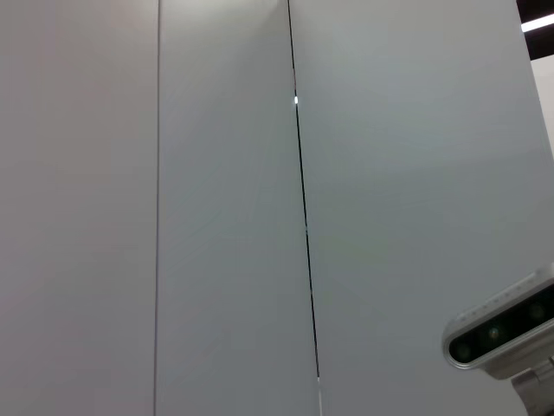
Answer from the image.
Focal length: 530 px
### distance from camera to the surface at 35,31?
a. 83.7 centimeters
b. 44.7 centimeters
b

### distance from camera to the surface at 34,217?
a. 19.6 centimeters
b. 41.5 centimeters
b

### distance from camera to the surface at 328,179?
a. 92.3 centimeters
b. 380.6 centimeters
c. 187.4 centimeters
a

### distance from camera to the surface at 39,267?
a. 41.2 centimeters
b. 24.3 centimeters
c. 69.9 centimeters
a

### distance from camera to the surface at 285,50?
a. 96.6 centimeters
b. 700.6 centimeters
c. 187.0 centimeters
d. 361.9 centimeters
a

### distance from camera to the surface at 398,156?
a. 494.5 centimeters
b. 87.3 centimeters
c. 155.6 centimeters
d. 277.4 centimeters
b

